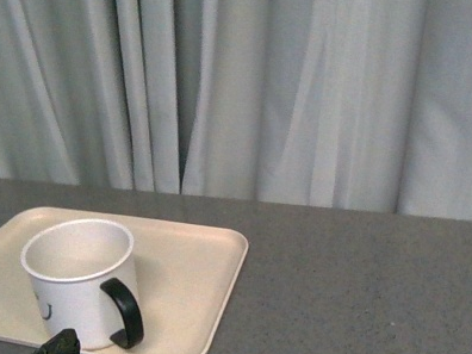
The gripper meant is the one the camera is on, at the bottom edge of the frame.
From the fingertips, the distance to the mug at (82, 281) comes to 31.0 centimetres.
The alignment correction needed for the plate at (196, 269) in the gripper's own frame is 5.6 centimetres left and 22.7 centimetres down.
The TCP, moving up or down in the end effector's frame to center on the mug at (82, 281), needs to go 15.1 centimetres down.
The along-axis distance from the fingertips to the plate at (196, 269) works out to 36.8 centimetres.
